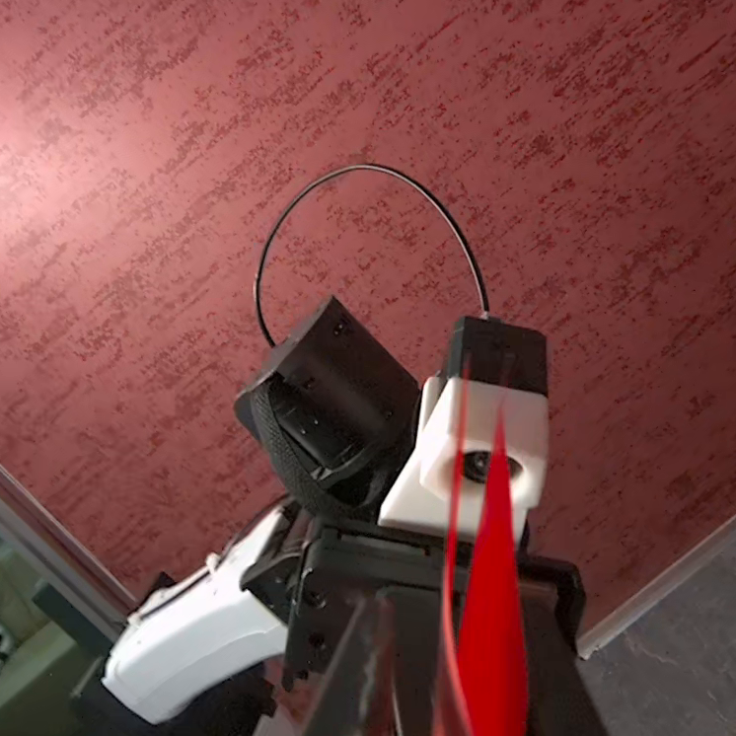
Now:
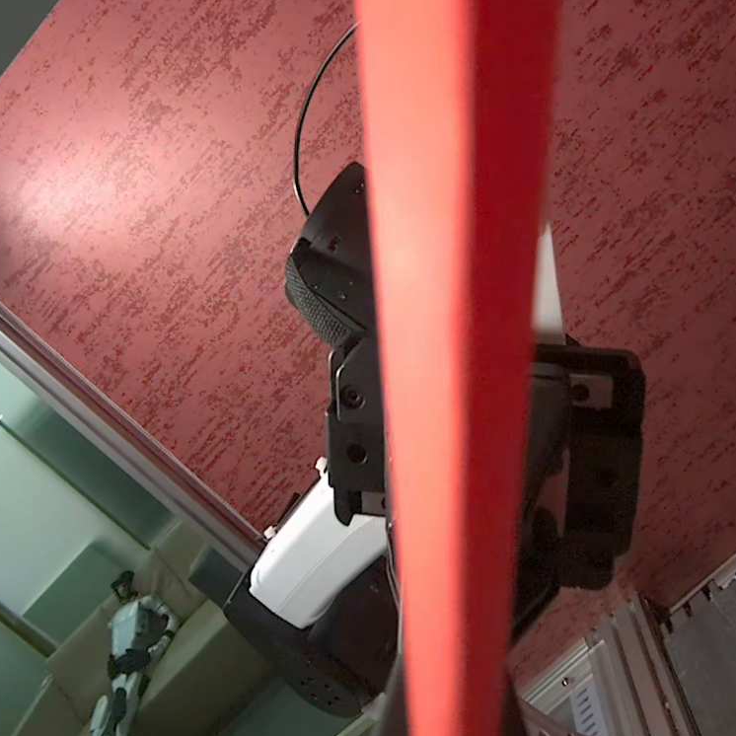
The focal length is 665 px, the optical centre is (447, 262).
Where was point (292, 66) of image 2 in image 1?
[209, 105]
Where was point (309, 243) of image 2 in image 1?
moved
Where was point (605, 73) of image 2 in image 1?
[520, 156]
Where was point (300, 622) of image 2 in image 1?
[154, 718]
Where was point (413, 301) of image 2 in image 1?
moved
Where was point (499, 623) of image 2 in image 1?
on the gripper
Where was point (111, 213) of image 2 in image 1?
out of view
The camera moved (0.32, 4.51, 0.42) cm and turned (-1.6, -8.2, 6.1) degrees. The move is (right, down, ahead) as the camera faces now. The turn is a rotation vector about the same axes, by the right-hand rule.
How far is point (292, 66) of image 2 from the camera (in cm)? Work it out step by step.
Same point in image 1: (209, 105)
Lens distortion: small, but non-square pixels can throw off triangulation
Depth by eye: about 69.6 cm
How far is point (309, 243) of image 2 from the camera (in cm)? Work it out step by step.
Same point in image 1: it moved, so can't triangulate
Depth by eye: about 29.1 cm
